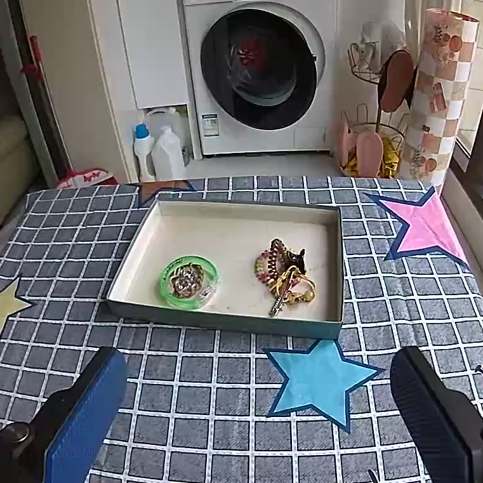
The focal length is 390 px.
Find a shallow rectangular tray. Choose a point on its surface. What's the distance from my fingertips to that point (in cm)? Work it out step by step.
Where the fingertips would meet: at (260, 356), depth ≈ 12.9 cm
Shallow rectangular tray: at (226, 235), depth ≈ 58.1 cm
Forward = object depth - fingertip depth = 58.1 - 12.9 = 45.2 cm
Right of the fingertips ≈ -4.6 cm
Down from the fingertips ≈ -5.6 cm
Straight-line distance = sqrt(forward^2 + right^2 + down^2) = sqrt(45.2^2 + (-4.6)^2 + (-5.6)^2) = 45.8 cm
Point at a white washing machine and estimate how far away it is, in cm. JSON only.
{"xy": [261, 32], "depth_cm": 123.1}
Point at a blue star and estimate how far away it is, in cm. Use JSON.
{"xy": [322, 378], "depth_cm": 41.2}
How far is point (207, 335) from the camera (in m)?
0.46
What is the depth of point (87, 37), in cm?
106.2
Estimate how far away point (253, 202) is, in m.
0.59
